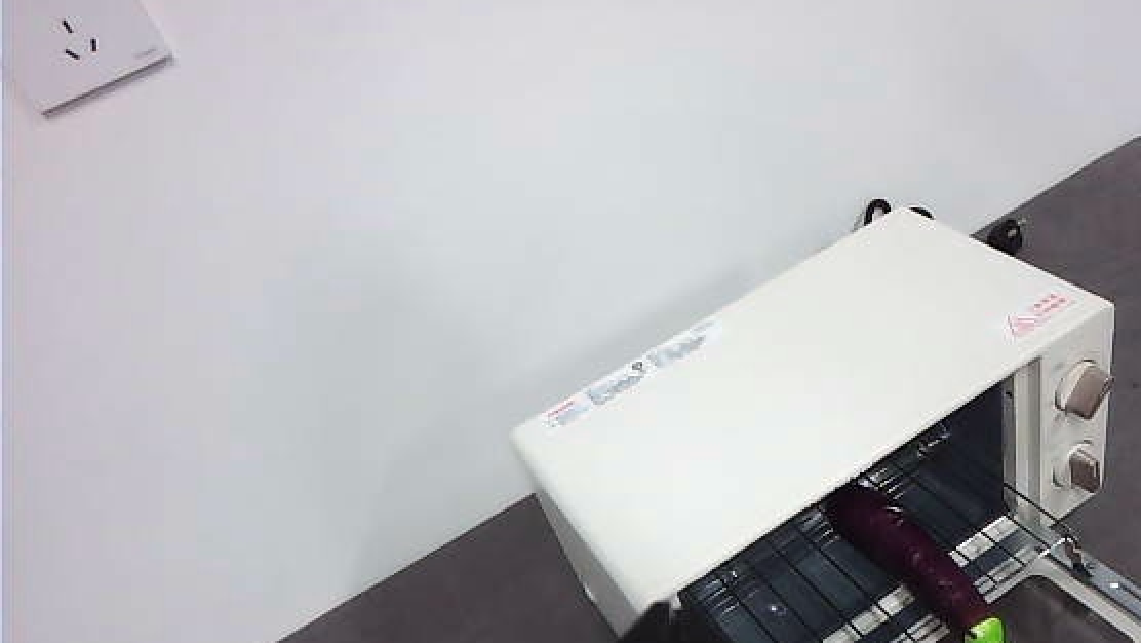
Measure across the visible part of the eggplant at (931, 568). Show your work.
True size ~ 3.4 cm
Edges: (912, 591), (947, 551)
Size in the image = sqrt((947 - 912)**2 + (591 - 551)**2) = 53 px
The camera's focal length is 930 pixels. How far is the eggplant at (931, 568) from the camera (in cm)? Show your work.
Distance from the camera = focal length * true size / size in the image = 930 * 3.4 / 53 = 59.7 cm
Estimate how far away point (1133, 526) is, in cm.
71.5
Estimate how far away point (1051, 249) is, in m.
0.989
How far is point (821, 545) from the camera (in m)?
0.732
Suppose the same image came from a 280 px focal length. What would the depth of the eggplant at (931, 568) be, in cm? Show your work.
Distance from the camera = focal length * true size / size in the image = 280 * 3.4 / 53 = 18.0 cm
